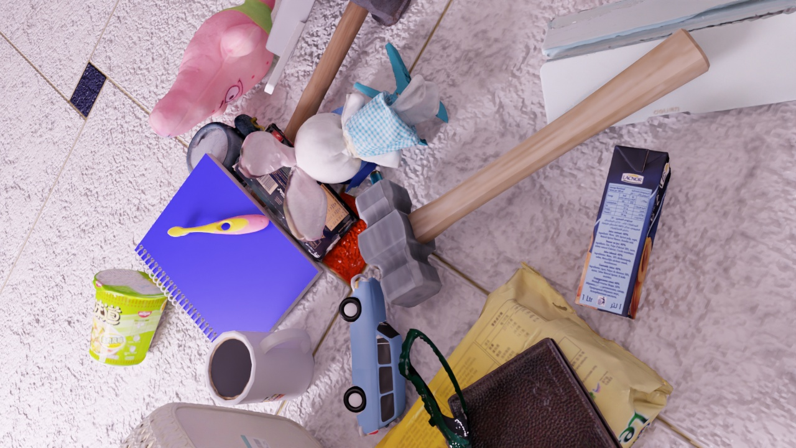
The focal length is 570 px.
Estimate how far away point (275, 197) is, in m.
0.641
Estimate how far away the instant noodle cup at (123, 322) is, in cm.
76.2
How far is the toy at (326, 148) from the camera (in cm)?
58.7
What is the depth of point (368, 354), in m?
0.530
